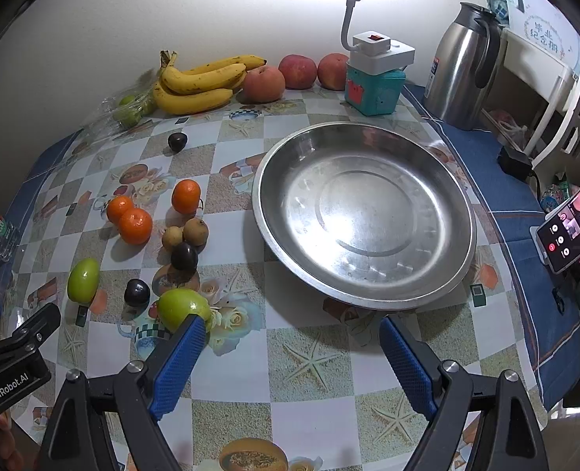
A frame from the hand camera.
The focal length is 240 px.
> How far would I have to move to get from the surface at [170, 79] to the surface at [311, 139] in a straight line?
roughly 30.3cm
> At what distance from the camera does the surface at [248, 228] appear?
24.1cm, roughly.
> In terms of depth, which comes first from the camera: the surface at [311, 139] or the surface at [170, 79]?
The surface at [311, 139] is nearer the lens.
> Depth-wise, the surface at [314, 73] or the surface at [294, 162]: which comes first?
Closer: the surface at [294, 162]
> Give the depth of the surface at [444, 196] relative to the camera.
Estimated at 24.3cm.
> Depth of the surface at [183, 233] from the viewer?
22.0cm, roughly.
